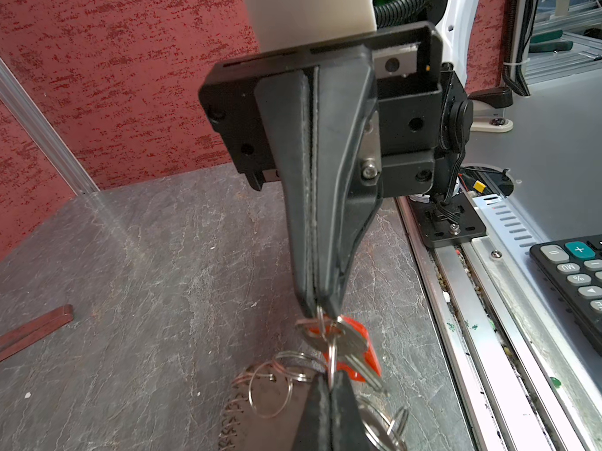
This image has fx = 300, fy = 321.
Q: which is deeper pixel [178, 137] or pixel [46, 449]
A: pixel [178, 137]
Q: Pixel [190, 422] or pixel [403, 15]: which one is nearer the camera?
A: pixel [403, 15]
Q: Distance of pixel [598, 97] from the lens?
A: about 0.469m
